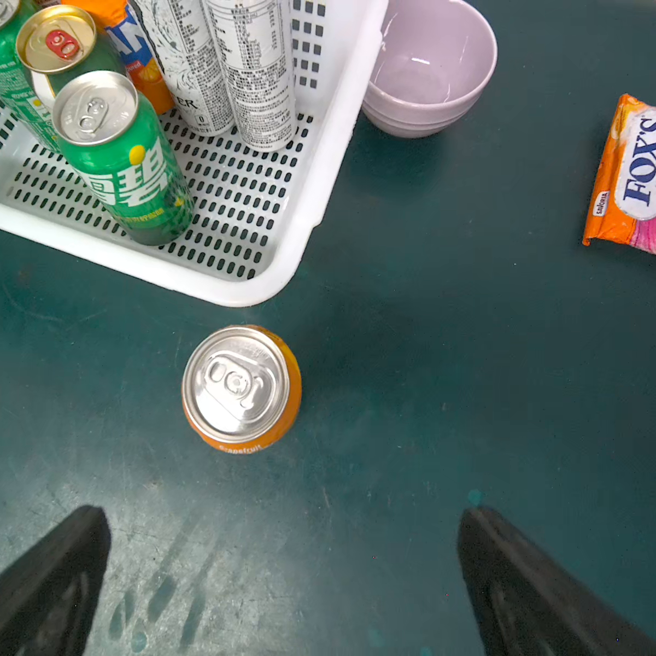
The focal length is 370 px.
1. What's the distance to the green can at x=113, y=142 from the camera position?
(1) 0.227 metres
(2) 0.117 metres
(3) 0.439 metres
(1)
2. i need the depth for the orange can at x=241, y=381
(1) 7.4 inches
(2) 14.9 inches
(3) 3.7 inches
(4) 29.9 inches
(1)
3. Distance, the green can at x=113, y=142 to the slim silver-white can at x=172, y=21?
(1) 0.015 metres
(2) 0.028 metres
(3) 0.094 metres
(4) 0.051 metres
(3)
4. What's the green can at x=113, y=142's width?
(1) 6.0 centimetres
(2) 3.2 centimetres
(1)
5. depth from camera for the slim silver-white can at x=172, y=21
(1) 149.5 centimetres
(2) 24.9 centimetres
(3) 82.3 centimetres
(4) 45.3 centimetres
(2)
